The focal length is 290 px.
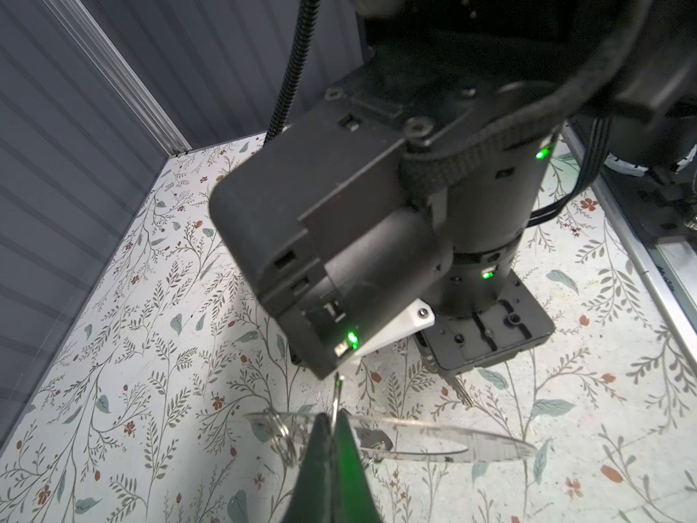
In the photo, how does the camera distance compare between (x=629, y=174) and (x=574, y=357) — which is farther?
(x=629, y=174)

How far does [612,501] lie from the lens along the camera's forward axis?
0.20m

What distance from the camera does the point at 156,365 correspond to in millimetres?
350

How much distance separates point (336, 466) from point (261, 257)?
50mm

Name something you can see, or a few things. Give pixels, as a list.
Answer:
- keyring (495,447)

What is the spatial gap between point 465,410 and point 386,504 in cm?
9.2

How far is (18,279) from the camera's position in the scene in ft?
1.31

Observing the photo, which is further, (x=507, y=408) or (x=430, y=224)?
(x=507, y=408)

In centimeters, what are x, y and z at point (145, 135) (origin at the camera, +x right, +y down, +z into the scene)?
(-45.7, -26.4, 62.9)

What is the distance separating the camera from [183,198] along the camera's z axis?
53.7cm

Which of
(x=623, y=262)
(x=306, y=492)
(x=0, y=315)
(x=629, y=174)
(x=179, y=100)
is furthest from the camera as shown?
(x=179, y=100)

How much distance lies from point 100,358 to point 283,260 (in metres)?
0.47

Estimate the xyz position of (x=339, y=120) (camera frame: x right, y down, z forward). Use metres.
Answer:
(-0.003, -0.038, 0.085)

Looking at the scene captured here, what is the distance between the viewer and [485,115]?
7.5 centimetres

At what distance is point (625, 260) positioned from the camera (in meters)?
0.28

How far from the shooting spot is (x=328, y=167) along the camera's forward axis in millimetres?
74

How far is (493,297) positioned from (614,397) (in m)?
0.15

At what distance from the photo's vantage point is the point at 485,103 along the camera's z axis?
0.249ft
